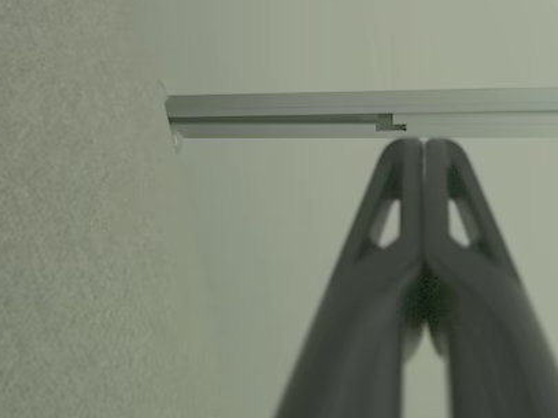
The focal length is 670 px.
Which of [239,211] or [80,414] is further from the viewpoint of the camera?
[239,211]

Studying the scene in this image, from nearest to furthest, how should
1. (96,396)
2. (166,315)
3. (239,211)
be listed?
1. (96,396)
2. (166,315)
3. (239,211)

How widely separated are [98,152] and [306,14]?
1.250ft

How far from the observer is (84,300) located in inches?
13.14

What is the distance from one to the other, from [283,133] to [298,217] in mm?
111

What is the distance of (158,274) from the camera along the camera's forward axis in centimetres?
42.4

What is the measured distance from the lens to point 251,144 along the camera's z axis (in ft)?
2.54

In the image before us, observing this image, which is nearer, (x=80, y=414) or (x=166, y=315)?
(x=80, y=414)

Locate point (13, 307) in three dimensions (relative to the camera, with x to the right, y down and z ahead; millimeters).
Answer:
(-94, 34, 279)

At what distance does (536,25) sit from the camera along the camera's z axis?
0.63m

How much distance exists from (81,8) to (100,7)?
0.070ft

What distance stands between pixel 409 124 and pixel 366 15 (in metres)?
0.12

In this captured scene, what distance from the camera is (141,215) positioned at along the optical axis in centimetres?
39.8

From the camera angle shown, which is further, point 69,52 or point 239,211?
point 239,211

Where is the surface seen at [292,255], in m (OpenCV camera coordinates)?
(0.018, 0.055, 0.851)

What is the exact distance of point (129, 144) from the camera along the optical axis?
0.38 m

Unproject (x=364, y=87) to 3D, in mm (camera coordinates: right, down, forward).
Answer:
(87, -127, 699)

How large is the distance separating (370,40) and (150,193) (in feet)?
1.14

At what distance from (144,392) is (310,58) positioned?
0.40 metres

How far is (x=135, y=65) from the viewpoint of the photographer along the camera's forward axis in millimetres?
389

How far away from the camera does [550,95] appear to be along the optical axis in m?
0.65

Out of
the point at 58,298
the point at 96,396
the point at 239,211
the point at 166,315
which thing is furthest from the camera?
the point at 239,211

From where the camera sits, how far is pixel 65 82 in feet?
1.03
